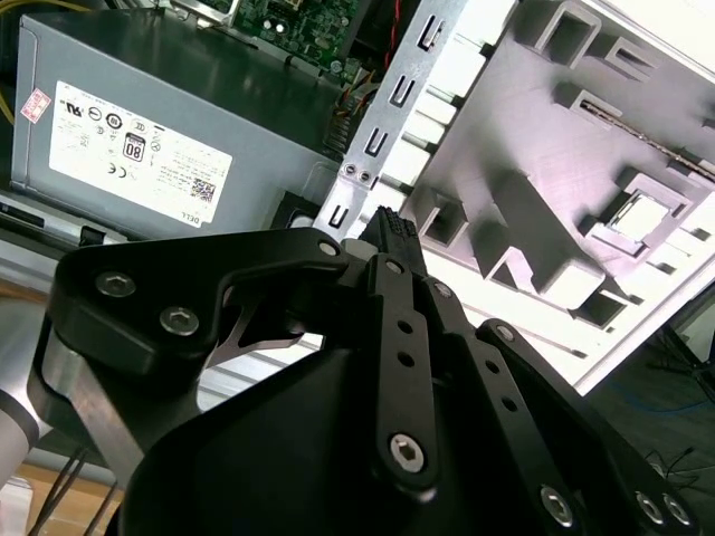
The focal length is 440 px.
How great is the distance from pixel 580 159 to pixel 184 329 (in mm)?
355

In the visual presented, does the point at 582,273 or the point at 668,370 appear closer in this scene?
the point at 582,273

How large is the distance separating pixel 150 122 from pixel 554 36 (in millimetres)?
260

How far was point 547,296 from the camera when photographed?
248mm

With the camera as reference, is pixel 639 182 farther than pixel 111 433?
Yes

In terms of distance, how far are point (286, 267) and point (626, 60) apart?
0.305m

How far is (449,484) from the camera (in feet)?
0.230

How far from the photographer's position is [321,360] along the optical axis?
8.5 cm

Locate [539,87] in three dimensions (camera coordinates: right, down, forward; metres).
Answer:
(0.133, -0.130, 0.321)

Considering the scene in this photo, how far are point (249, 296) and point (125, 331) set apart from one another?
33mm

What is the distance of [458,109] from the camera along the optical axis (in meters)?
0.336

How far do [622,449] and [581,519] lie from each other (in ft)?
0.105

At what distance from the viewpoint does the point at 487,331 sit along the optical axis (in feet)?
0.389

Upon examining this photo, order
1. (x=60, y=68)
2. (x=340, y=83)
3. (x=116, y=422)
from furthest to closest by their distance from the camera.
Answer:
(x=340, y=83)
(x=60, y=68)
(x=116, y=422)

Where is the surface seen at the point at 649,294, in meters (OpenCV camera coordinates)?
(0.282, 0.028, 0.421)

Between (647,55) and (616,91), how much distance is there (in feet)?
0.105

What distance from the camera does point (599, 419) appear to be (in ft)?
0.314

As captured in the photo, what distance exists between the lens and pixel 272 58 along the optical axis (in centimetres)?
30.9

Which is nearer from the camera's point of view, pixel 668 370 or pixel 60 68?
pixel 60 68

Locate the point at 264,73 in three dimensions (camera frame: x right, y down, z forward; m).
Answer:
(-0.056, -0.116, 0.266)

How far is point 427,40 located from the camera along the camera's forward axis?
15.8 centimetres

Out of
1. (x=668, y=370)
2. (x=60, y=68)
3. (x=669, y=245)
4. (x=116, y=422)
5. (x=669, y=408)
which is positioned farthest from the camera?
(x=669, y=408)

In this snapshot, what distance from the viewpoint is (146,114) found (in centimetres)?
19.0
